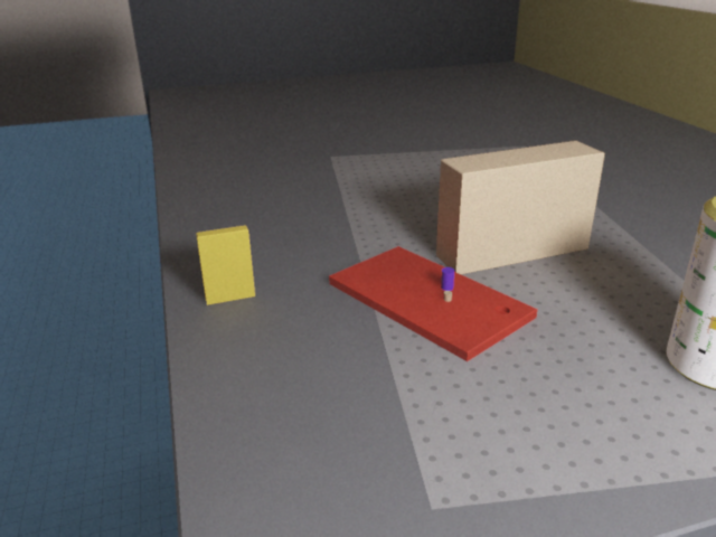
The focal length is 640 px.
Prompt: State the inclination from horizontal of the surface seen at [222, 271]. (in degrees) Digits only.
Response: 90

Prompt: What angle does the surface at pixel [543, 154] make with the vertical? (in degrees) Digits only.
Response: 90

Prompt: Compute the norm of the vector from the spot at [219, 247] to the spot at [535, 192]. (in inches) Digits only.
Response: 11.0

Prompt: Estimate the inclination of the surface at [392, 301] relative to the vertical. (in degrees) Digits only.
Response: 90

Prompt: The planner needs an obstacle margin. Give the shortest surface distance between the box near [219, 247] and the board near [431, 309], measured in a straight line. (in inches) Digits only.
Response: 2.6

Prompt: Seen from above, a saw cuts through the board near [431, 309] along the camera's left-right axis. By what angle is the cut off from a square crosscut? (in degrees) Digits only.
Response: 41

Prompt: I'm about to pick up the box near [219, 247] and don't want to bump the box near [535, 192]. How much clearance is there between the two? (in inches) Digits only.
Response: 7.0

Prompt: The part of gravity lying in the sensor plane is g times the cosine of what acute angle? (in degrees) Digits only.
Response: 28

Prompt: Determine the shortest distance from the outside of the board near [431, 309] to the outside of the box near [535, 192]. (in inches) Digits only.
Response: 0.3

